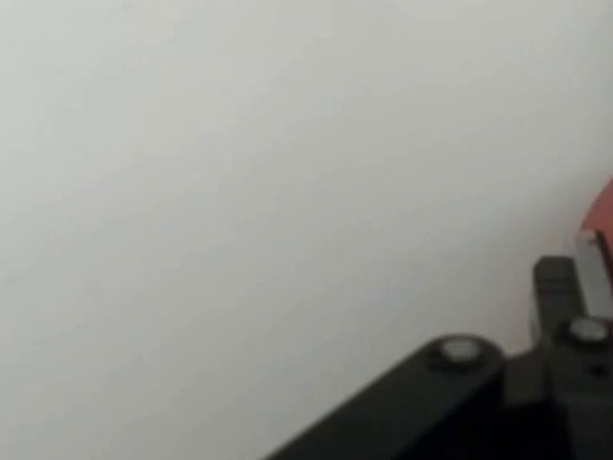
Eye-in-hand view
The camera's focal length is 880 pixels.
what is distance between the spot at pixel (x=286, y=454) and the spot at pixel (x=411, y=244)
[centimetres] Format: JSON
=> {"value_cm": 13.0}
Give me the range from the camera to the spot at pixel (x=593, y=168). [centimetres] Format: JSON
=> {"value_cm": 22.7}
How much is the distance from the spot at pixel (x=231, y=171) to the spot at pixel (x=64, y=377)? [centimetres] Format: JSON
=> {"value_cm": 6.7}
